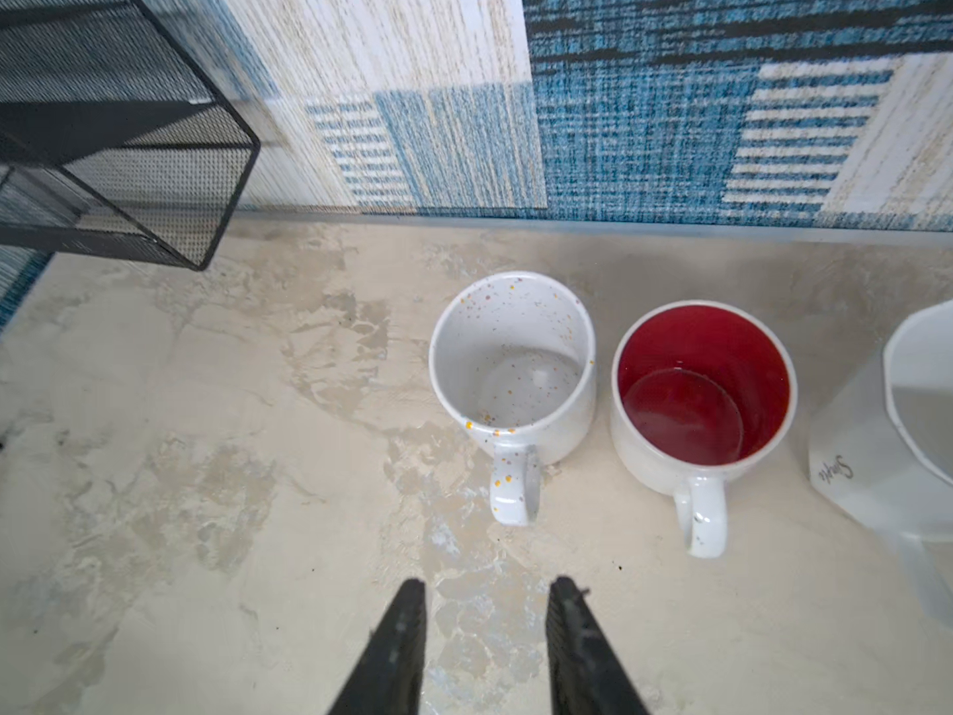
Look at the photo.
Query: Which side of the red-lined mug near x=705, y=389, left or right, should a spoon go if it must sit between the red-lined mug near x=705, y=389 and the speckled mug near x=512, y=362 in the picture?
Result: left
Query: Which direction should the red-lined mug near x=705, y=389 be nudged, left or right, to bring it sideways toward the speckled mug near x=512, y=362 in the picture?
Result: left
